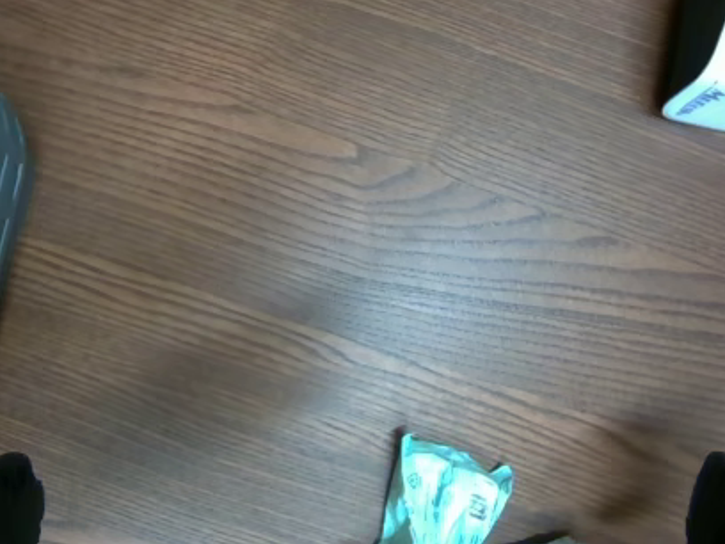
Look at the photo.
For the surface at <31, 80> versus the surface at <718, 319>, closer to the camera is the surface at <31, 80>.
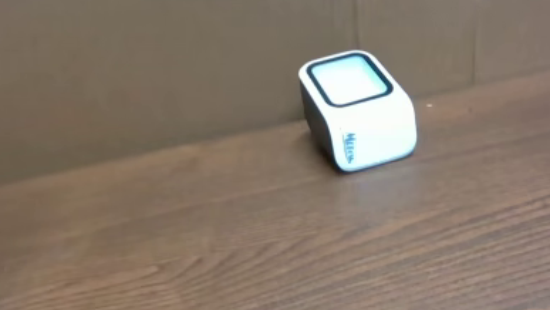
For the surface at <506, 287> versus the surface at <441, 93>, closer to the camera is the surface at <506, 287>.
